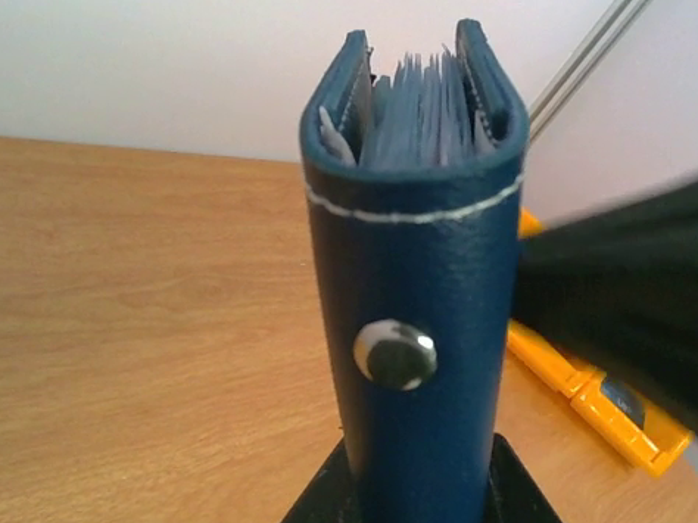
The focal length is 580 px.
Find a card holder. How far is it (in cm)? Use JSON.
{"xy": [417, 282], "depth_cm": 4.4}
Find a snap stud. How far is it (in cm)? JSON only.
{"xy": [396, 355], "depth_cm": 4.7}
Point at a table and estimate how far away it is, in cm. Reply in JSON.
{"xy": [131, 399], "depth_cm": 38.3}
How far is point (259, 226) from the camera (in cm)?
57.0
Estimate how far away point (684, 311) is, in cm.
8.5
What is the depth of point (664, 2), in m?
0.748
